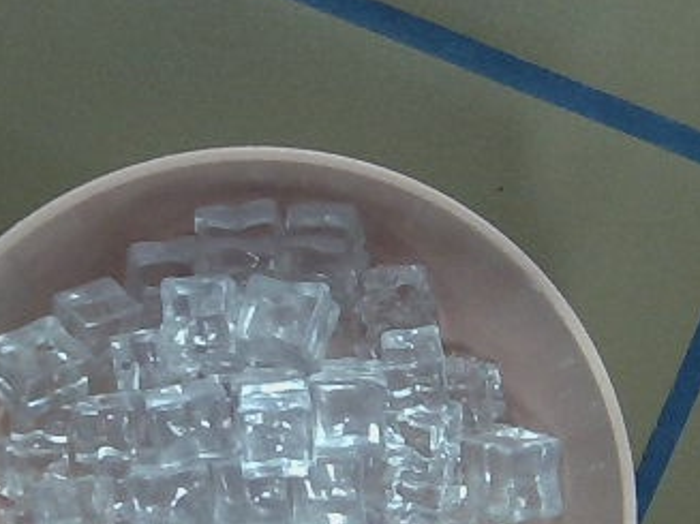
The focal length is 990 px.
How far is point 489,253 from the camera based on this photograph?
0.864 ft

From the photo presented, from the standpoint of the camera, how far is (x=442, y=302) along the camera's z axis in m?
0.30

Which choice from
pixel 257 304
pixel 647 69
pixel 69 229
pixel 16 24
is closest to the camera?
pixel 69 229

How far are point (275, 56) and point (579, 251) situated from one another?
12.7 cm

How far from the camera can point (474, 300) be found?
295 millimetres

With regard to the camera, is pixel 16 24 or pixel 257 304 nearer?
pixel 257 304

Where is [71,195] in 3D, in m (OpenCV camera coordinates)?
(-0.069, -0.017, 0.241)

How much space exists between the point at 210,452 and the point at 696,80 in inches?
8.44

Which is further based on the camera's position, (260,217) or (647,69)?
(647,69)

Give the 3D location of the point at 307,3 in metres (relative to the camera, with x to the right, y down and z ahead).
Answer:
(-0.015, -0.088, 0.348)

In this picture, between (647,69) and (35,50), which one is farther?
(647,69)

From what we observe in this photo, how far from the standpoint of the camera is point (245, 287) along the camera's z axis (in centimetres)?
28.5

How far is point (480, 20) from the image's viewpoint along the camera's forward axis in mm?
356

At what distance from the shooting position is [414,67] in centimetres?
35.4

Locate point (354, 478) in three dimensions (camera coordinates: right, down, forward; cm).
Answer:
(0.1, 6.5, 29.7)

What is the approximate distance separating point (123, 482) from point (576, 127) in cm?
19.8

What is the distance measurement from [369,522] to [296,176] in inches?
4.36

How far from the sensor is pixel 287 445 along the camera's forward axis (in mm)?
290

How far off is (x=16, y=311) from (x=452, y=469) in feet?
0.46

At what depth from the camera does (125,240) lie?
0.954ft

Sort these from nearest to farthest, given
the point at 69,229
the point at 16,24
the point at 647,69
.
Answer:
1. the point at 69,229
2. the point at 16,24
3. the point at 647,69

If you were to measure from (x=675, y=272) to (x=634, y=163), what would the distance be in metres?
0.04

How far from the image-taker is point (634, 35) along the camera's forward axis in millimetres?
364
